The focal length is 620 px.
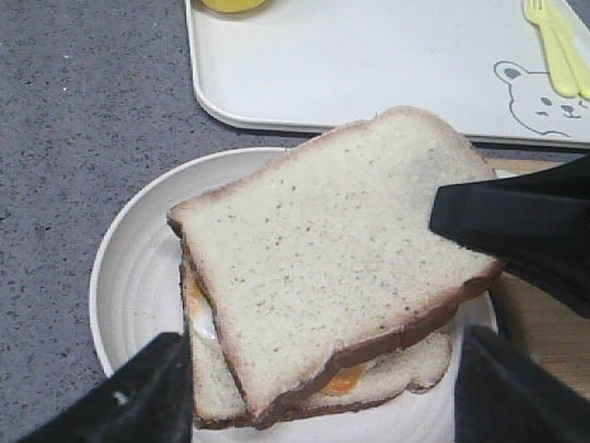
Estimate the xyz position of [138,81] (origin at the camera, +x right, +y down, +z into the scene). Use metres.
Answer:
(-0.102, -0.091, 0.414)

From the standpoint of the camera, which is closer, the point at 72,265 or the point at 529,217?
the point at 529,217

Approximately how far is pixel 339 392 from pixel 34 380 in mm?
132

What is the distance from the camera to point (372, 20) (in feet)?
1.728

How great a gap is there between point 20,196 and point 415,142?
206mm

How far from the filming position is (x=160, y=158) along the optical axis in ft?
1.229

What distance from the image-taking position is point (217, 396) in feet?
0.877

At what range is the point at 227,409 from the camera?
10.43 inches

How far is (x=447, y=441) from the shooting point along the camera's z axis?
278mm

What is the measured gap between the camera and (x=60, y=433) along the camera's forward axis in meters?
0.079

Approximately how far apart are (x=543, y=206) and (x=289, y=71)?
0.857ft

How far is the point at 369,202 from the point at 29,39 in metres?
0.274

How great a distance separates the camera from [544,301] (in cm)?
34.3

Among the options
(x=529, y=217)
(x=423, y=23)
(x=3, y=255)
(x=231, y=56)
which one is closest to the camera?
(x=529, y=217)

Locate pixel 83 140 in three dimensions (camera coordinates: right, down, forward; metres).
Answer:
(-0.123, -0.047, 0.371)

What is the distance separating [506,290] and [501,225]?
11.2 centimetres

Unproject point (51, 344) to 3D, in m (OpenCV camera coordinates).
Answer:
(-0.109, 0.055, 0.286)

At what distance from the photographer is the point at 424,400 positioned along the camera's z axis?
30.2cm

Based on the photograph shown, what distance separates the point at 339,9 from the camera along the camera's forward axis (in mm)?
527

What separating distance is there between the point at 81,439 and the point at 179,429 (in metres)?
0.028

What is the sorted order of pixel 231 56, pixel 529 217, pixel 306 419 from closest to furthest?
pixel 529 217 → pixel 306 419 → pixel 231 56

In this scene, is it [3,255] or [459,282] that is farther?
[3,255]
